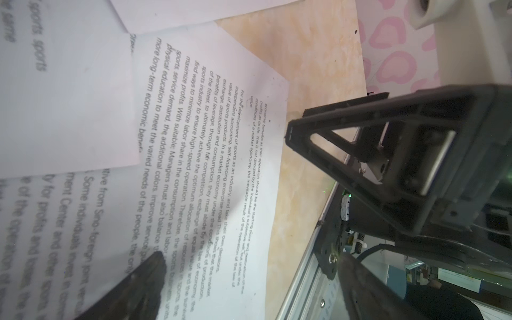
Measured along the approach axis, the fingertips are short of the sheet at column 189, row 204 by 24 mm.
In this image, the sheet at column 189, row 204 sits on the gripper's left.
